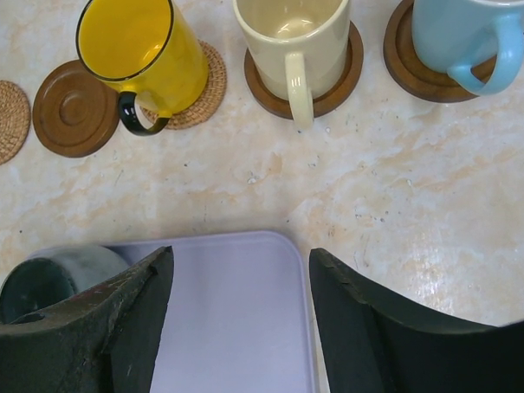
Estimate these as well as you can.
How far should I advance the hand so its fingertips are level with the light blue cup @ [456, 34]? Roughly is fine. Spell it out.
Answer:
One hundred fifty millimetres
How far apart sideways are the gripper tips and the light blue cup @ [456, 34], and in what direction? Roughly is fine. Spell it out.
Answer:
One hundred forty millimetres to the right
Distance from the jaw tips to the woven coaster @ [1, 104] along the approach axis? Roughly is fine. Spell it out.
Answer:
Two hundred seventy-five millimetres
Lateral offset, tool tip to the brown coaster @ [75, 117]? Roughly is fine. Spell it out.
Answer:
One hundred eighty-seven millimetres to the left
